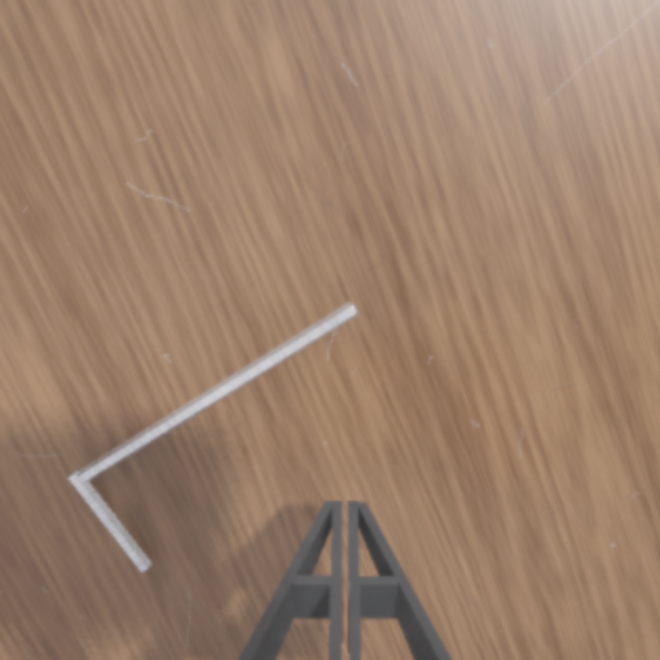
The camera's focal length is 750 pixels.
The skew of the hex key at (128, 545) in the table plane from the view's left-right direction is 33°.
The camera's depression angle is 76°.
